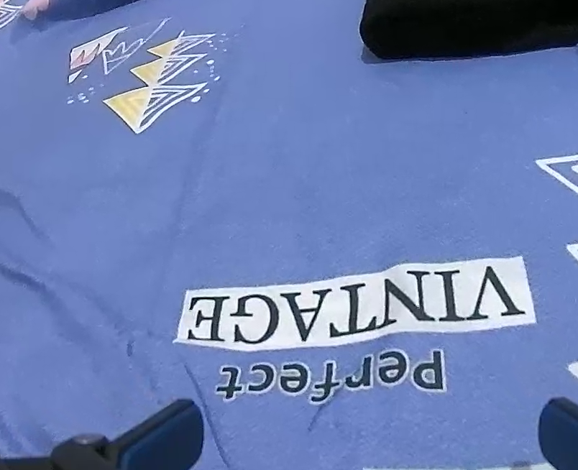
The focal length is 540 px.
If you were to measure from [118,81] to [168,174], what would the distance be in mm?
162

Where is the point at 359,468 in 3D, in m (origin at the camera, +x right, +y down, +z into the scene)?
(0.025, 0.088, 0.190)

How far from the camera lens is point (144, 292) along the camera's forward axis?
11.14 inches

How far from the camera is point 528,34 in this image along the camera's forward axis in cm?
31.6

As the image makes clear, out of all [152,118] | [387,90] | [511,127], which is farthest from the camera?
[152,118]

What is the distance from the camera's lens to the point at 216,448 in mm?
214

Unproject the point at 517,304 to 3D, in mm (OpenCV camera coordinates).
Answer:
(96, 29, 212)

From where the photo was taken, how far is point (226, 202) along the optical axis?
0.309m

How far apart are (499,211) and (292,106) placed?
6.35 inches

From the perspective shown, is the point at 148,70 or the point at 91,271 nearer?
the point at 91,271

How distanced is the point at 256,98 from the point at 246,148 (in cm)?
5.2

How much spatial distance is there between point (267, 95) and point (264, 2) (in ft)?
0.523

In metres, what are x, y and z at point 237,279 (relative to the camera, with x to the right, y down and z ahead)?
(-0.026, 0.022, 0.271)

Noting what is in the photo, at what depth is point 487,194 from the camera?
25.6 centimetres

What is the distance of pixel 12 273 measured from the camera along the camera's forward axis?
33.2cm

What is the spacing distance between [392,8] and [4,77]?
0.499m

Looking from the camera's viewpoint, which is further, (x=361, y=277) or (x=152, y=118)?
(x=152, y=118)

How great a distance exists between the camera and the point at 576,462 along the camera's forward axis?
10.5cm

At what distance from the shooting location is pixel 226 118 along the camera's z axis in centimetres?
36.2

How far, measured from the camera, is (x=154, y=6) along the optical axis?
56.1cm

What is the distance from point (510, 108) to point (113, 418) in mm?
273

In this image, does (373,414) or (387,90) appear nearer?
(373,414)

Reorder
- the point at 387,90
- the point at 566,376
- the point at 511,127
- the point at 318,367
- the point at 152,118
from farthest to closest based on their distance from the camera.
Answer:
the point at 152,118
the point at 387,90
the point at 511,127
the point at 318,367
the point at 566,376
